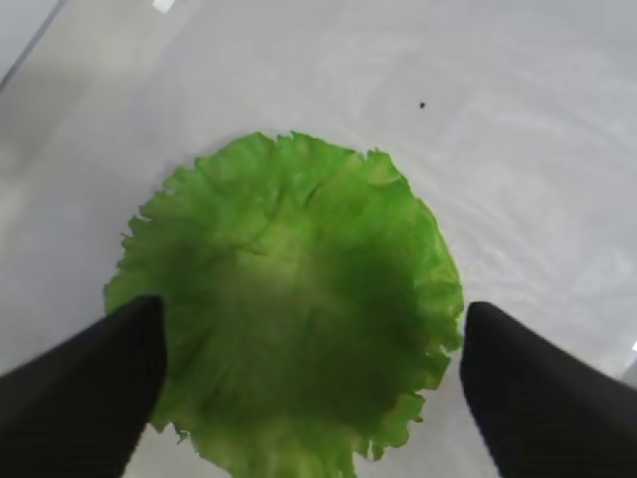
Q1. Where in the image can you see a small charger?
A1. The camera can't see the small charger from here.

